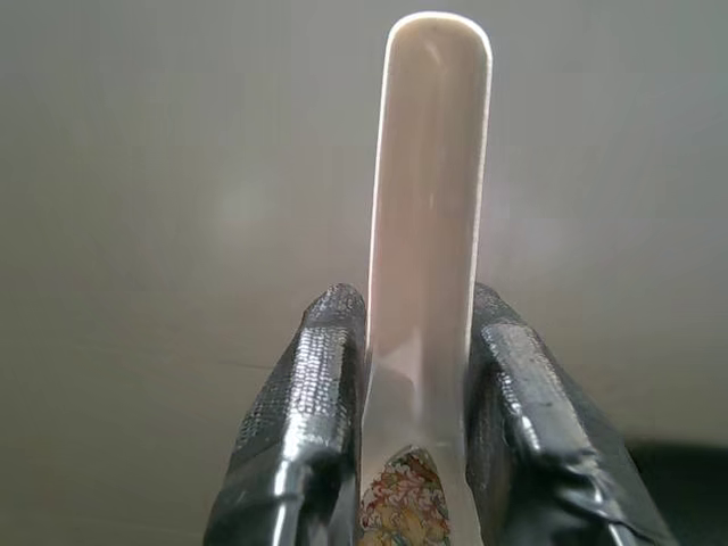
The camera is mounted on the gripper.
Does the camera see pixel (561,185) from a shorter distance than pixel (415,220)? No.
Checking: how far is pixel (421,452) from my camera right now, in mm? 83 mm.
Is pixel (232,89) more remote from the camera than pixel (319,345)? Yes.
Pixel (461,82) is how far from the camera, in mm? 80 mm.
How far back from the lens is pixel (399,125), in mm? 82 mm.
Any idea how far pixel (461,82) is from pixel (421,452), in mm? 66 mm.
